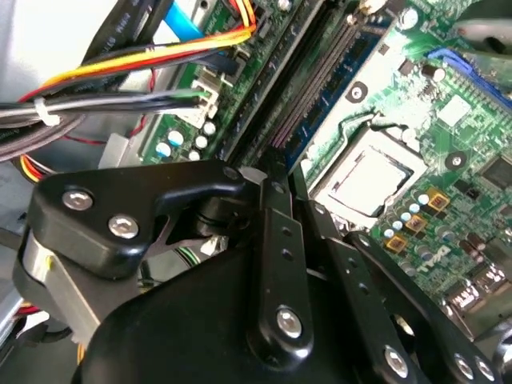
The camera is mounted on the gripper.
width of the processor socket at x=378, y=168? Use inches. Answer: ~2.1 in
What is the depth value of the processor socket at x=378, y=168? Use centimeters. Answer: ~17.7 cm
